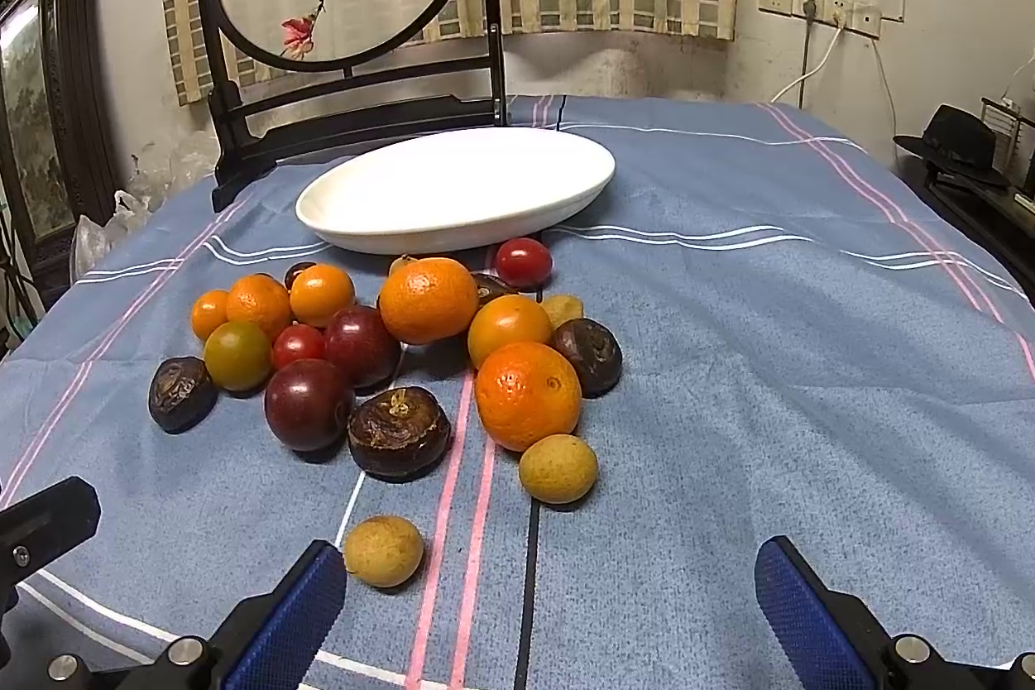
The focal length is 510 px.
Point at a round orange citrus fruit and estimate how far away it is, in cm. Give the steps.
Position in the image: (529, 394)
Endpoints: (478, 411), (576, 375)
Apparent span = √((576 − 478)² + (411 − 375)²) = 104 px
True span ≈ 4.0 cm
Depth = focal length × true span ÷ apparent span = 510 × 4.0 ÷ 104 = 19.6 cm
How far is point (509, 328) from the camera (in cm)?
21.4
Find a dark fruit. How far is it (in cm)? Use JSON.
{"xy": [184, 394], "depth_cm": 21.4}
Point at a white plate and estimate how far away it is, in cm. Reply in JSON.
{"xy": [478, 185], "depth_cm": 41.1}
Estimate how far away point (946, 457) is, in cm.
18.3
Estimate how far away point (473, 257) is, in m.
0.32
